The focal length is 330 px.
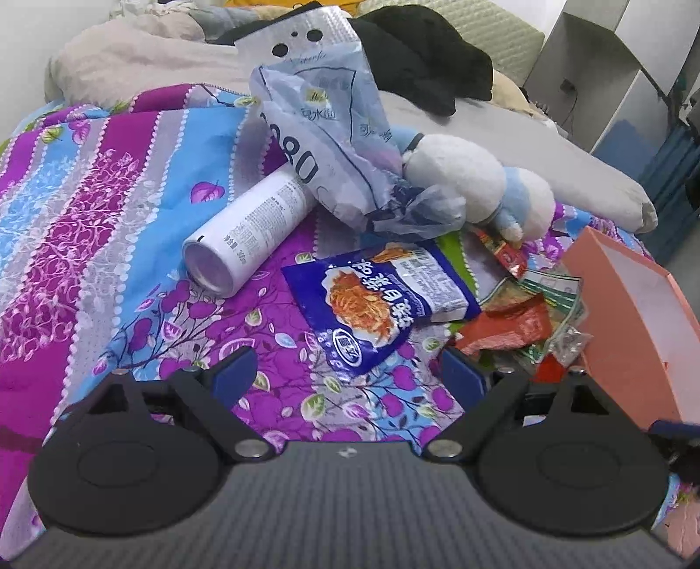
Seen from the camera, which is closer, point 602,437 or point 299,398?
point 602,437

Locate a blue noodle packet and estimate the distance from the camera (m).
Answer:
(376, 302), 0.283 m

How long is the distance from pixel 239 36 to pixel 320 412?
28.42 inches

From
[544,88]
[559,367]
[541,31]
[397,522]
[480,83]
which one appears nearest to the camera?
[397,522]

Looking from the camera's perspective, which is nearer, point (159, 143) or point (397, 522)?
point (397, 522)

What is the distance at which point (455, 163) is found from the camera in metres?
0.355

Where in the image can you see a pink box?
(635,315)

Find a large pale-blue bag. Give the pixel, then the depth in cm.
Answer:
(333, 145), 27.3 cm

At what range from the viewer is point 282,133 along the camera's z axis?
294mm

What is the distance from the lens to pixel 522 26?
1.314 metres

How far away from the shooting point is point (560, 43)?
137.4 cm

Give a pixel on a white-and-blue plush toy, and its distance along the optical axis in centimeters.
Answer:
(481, 188), 36.0 centimeters

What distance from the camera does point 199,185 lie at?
32.2cm

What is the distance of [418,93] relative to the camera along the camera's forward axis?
588 mm

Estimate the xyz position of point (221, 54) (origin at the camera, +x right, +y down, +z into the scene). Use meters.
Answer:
(-0.229, -0.394, 0.459)

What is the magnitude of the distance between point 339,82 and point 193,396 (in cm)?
36.1

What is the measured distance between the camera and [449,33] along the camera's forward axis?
657mm

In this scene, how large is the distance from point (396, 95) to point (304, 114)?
0.359 m

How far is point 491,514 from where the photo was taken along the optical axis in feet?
0.135

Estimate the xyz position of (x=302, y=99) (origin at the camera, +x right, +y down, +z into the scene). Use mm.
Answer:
(-50, -189, 315)

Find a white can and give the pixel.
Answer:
(245,228)

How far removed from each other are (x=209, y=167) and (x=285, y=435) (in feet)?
0.943
